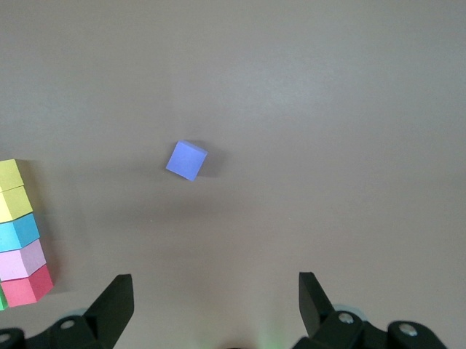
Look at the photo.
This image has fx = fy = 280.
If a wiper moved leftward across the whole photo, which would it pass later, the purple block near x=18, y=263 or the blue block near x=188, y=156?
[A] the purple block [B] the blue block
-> [A]
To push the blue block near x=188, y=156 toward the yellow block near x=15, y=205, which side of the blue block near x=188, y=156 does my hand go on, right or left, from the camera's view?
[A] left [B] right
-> [B]
